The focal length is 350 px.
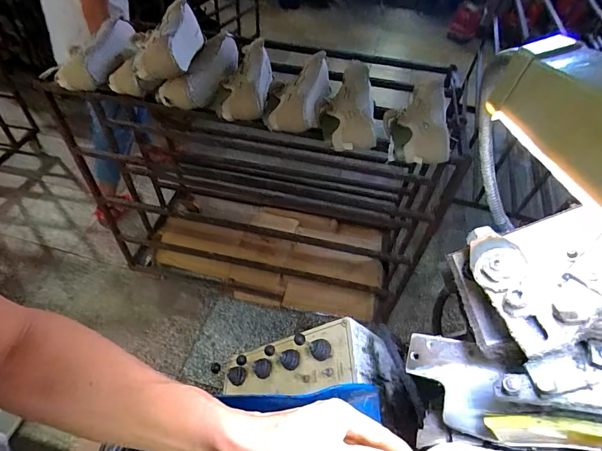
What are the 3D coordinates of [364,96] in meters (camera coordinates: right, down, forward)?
(0.162, -0.328, 0.900)

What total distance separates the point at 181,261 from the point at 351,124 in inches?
42.44

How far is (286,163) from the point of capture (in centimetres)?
137.1

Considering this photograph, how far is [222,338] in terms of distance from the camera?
149.3cm

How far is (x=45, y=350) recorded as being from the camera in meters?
0.316

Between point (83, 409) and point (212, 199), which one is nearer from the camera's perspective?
point (83, 409)

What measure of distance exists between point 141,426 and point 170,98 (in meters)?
0.763

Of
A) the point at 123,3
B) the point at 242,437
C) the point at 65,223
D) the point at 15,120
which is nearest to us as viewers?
the point at 242,437

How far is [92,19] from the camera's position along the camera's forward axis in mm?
1284

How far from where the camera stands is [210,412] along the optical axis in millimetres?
298

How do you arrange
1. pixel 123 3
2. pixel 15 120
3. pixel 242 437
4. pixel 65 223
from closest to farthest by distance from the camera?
pixel 242 437
pixel 123 3
pixel 65 223
pixel 15 120

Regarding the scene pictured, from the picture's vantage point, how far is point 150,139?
4.519 ft

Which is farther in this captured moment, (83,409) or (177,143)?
(177,143)

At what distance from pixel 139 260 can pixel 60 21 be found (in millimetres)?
945

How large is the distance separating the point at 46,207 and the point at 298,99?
1.791 m

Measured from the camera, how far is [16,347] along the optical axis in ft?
1.021

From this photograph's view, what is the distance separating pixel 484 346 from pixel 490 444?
0.095 m

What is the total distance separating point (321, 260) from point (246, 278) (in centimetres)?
34.1

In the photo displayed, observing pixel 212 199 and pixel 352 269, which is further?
pixel 212 199

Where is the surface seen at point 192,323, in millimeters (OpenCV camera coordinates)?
(-464, 420, 1510)

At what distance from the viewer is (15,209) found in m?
1.921

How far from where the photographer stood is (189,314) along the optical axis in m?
1.550

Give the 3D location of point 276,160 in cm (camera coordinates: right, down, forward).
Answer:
(-9.3, -25.1, 136.8)
